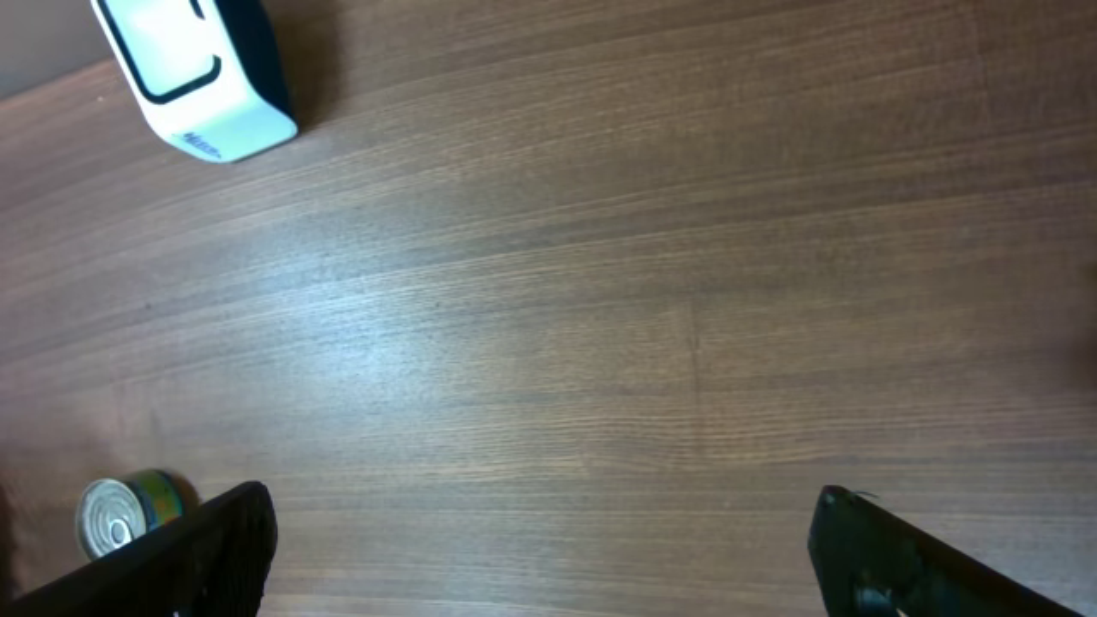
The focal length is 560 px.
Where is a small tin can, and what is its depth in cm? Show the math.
Position in the image: (131, 504)
Endpoints: (76, 529), (173, 481)
Span in pixels = sqrt((173 - 76)^2 + (529 - 481)^2) = 108 px
Physical span ≈ 8.4 cm
Distance = focal length * physical span / span in pixels = 560 * 8.4 / 108 = 43.6 cm
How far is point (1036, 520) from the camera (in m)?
0.290
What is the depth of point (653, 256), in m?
0.348
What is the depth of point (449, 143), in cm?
38.7
